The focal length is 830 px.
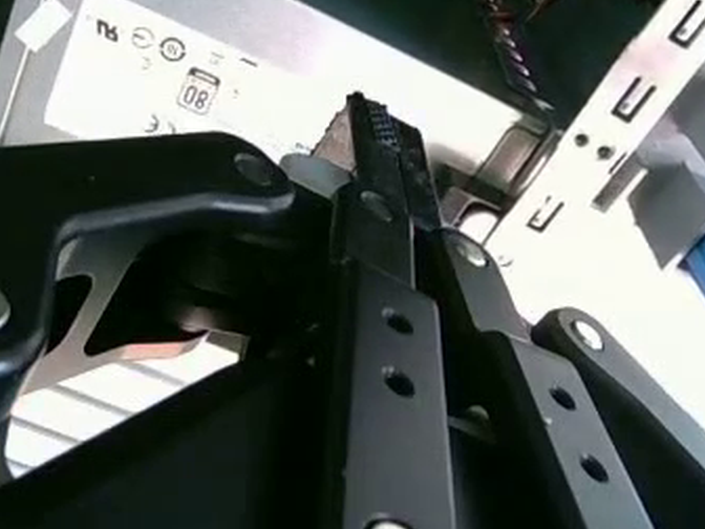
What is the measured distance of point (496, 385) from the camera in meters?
0.10

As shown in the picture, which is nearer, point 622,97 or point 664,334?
point 622,97

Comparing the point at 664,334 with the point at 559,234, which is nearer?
the point at 559,234

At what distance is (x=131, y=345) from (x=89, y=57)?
128 mm

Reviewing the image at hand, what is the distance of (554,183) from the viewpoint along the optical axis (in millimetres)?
216

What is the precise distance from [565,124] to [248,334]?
12.5cm

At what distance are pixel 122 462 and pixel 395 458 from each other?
0.02 m

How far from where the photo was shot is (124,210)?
9.3 cm

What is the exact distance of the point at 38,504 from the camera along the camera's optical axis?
63 mm

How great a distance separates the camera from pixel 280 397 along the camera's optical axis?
8.6 cm

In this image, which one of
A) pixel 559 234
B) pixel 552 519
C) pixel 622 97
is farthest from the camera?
pixel 559 234

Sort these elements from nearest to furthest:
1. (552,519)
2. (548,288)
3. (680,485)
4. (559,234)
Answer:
(552,519) < (680,485) < (559,234) < (548,288)

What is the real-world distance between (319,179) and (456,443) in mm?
53

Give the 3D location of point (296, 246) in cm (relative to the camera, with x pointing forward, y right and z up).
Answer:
(11.4, -0.8, 0.3)

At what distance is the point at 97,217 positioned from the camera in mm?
90

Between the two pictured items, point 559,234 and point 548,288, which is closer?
point 559,234

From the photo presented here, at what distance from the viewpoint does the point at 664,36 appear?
7.53 inches

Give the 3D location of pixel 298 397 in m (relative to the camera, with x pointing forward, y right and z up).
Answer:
(0.087, -0.006, -0.014)

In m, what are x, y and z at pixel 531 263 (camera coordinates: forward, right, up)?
(0.231, 0.049, 0.001)

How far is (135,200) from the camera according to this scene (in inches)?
3.76

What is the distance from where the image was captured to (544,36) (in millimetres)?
263
